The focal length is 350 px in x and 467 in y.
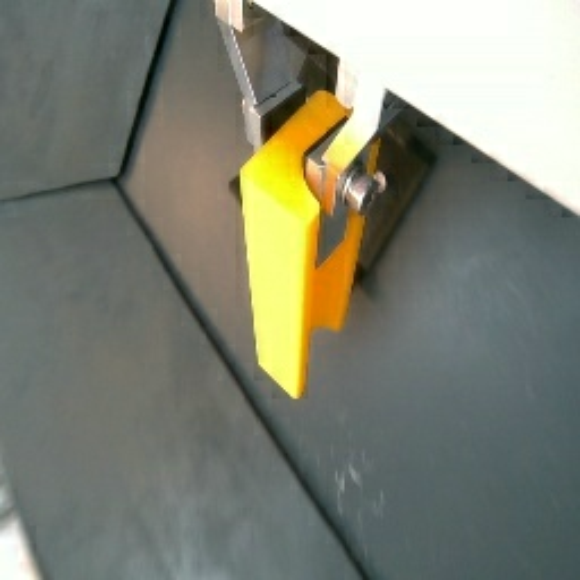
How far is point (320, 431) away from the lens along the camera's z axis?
0.310m

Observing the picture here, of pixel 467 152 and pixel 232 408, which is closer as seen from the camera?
pixel 467 152

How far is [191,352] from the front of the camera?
357 mm

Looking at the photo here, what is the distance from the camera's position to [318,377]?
30.6cm

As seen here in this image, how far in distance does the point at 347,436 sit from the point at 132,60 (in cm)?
35.7

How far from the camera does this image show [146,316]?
37.2 centimetres

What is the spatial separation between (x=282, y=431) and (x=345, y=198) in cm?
24.7

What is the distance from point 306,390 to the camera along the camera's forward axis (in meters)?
0.314

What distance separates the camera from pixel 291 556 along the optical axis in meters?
0.294

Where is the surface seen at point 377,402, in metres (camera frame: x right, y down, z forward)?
(0.074, 0.066, 0.279)

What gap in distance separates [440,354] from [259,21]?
0.204 meters

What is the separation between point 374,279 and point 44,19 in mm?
379

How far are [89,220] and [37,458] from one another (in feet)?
0.659

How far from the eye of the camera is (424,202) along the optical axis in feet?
0.810

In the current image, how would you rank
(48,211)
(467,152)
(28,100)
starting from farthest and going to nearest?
(48,211) → (28,100) → (467,152)

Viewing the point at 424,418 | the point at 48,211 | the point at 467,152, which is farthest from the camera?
the point at 48,211

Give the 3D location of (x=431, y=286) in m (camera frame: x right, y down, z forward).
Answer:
(0.105, -0.002, 0.249)

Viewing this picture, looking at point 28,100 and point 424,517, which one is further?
point 28,100

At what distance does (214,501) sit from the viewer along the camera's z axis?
1.015 ft

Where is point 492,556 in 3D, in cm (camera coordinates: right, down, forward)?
(14.5, 13.8, 24.2)

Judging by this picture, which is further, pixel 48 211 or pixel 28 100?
pixel 48 211

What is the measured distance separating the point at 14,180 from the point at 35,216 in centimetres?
4.1

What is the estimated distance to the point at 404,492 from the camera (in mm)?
273
